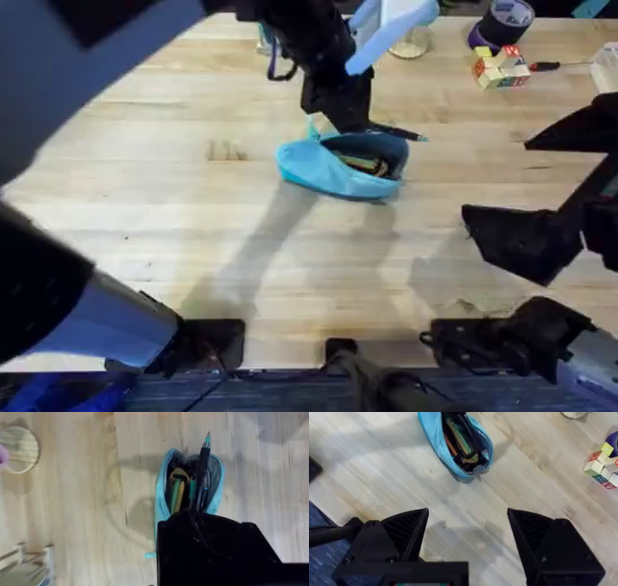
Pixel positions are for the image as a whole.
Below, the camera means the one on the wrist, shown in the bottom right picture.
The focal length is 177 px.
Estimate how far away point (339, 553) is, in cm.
113.9
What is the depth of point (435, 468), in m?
0.45
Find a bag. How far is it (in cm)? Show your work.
Position in the image: (435, 447)
Edge pixels: (435, 452), (479, 423)
Size in pixels = √((479 − 435)² + (452 − 423)²) = 53 px
Actual size ≈ 11.2 cm
Depth = focal length × actual size / size in pixels = 177 × 11.2 / 53 = 37.4 cm
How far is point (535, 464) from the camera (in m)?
0.49
